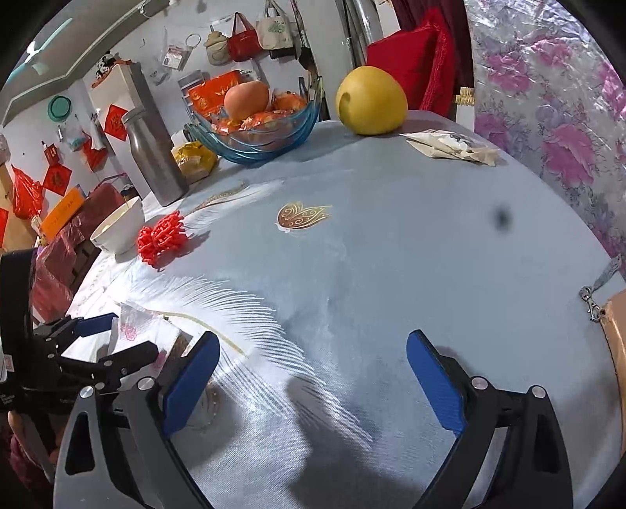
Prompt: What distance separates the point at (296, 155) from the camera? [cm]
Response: I'd say 37.3 cm.

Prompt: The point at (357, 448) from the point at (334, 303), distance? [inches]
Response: 3.7 in

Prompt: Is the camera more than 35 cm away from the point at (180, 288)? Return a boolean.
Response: False

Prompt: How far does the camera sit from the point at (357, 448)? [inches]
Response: 3.7 in.

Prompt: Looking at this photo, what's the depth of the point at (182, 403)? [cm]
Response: About 6.9 cm from the camera.

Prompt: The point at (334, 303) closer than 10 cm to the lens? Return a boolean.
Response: False

